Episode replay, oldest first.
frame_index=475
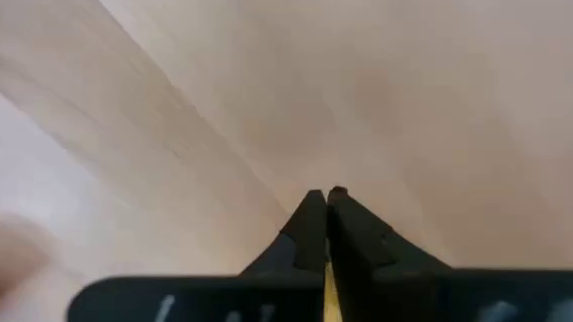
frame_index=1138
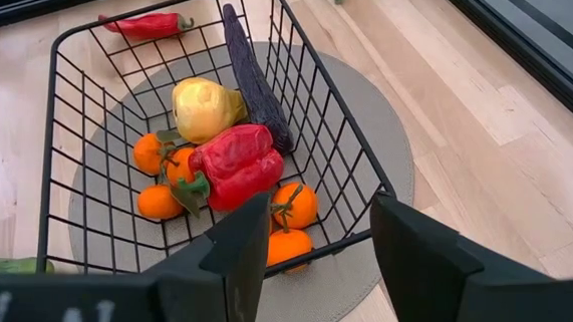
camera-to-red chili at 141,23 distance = 18.1 inches
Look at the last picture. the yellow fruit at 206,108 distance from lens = 12.7 inches
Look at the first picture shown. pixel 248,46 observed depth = 4.5 inches
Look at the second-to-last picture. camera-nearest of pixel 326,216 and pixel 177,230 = pixel 326,216
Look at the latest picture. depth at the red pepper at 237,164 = 11.4 inches
